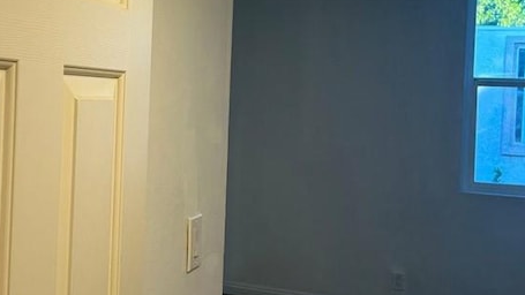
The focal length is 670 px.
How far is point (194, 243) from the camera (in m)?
1.59
